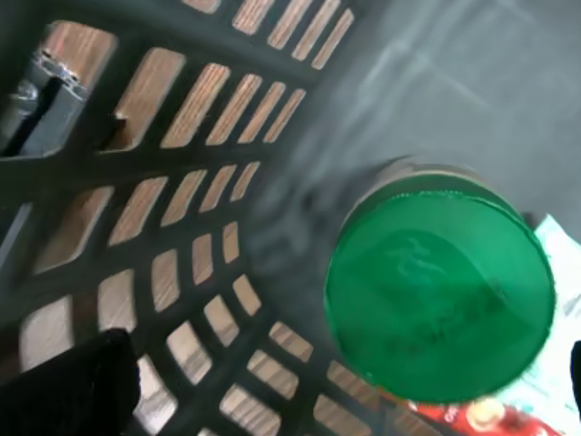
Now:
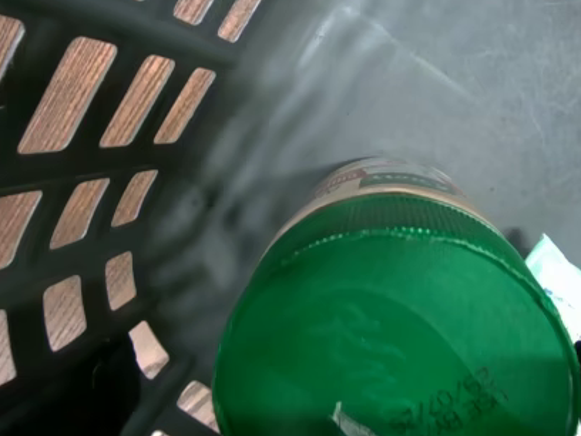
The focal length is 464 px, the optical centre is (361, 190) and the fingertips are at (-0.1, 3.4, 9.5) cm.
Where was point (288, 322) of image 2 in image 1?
[372, 249]
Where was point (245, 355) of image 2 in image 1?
[345, 269]
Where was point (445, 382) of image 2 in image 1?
[470, 289]
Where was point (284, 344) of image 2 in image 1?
[369, 262]
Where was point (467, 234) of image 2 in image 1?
[485, 195]
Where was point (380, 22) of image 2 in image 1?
[425, 53]
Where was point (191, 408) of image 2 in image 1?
[283, 342]
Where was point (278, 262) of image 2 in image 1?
[366, 211]
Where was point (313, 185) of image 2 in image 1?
[373, 176]
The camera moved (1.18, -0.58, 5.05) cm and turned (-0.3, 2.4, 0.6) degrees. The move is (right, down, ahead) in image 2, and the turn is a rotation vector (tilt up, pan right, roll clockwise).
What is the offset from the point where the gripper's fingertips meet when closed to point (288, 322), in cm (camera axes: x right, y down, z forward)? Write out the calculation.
In image 1: (372, 249)
Lens distortion: small
Corrected for the turn = (372, 249) rotated by (0.3, -2.4, -0.6) degrees = (353, 247)
Parallax in y = 247 - 322 = -75 px
Pixels from centre = 247 - 190 = 57 px
Depth = (focal length * move down - pixels from centre * move ahead) / parallax = (464 * (-0.58) - 57 * 5.05) / (-75) = (-269.12 - 287.85) / (-75) = -556.97 / (-75) = 7.4 cm
Right of the camera = (x - centre x) * depth / focal length = (288 - 361) * 7.4 / 464 = -1.2 cm
Down from the camera = (y - centre y) * depth / focal length = (322 - 190) * 7.4 / 464 = 2.1 cm
Offset = (right, down, depth) - fingertips = (-1.2, 2.1, 7.4) - (-0.1, 3.4, 9.5) = (-1.1, -1.3, -2.1) cm
If I closed now, would that point be between the fingertips? no
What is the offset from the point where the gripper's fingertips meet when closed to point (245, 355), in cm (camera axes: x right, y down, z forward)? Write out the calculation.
In image 1: (345, 269)
Lens distortion: small
Corrected for the turn = (345, 269) rotated by (0.3, -2.4, -0.6) degrees = (326, 267)
Parallax in y = 267 - 355 = -88 px
Pixels from centre = 267 - 190 = 77 px
Depth = (focal length * move down - pixels from centre * move ahead) / parallax = (464 * (-0.58) - 77 * 5.05) / (-88) = (-269.12 - 388.85) / (-88) = -657.97 / (-88) = 7.5 cm
Right of the camera = (x - centre x) * depth / focal length = (245 - 361) * 7.5 / 464 = -1.9 cm
Down from the camera = (y - centre y) * depth / focal length = (355 - 190) * 7.5 / 464 = 2.7 cm
Offset = (right, down, depth) - fingertips = (-1.9, 2.7, 7.5) - (-0.1, 3.4, 9.5) = (-1.8, -0.7, -2.0) cm
If I closed now, would that point be between the fingertips? maybe
